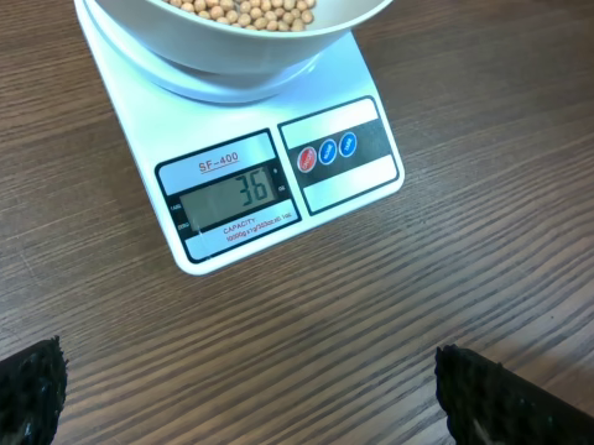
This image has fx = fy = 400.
Please report the distance between the lens and the surface at (162,387). I need it in centimeters. No need to be exact.

20 cm

Between the surface at (48,381) and the surface at (239,310), how far is it? I need it in centimeters. No need to be exact.

14 cm

Compute the depth of the surface at (239,310) in camera coordinates. I need it in centimeters. No need to be exact.

22 cm

the surface at (191,351) further from lens than the surface at (532,362)
(yes/no)

No

Depth reading at the surface at (128,209)? I need it in centimeters. No need to be exact.

21 cm

